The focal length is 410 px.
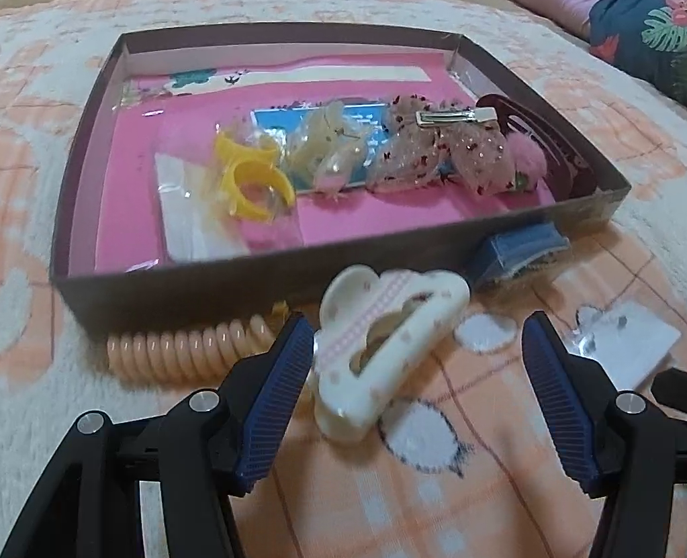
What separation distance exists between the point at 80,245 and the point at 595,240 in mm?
280

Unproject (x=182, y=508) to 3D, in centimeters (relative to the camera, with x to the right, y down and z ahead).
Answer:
(-2.7, 3.7, 5.6)

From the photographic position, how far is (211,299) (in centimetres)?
14.5

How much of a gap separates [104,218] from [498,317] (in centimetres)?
19.8

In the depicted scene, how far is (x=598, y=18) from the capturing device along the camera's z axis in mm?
542

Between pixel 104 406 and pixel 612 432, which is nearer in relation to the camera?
pixel 612 432

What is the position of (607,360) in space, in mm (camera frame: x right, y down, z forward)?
(116, 41, 157)

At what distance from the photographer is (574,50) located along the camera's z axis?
1.689 feet

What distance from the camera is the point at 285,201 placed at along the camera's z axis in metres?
0.20

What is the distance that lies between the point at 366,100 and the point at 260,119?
0.08 metres

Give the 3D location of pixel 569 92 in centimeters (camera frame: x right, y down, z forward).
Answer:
(24.8, -20.4, 37.4)

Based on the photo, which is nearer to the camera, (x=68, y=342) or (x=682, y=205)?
(x=68, y=342)

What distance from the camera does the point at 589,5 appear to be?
0.57 metres

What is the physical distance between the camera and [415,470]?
13.1 centimetres

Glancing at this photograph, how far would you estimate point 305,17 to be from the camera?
14.66 inches

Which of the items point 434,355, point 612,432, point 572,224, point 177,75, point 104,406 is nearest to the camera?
point 612,432

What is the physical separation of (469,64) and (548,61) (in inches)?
7.59

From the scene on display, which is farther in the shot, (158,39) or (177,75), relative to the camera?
(177,75)

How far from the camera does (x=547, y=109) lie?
10.26 inches

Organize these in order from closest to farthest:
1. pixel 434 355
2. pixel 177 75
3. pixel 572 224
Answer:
pixel 434 355 → pixel 572 224 → pixel 177 75

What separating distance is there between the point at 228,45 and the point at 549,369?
308mm

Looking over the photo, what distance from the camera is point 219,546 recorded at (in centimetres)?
5.0
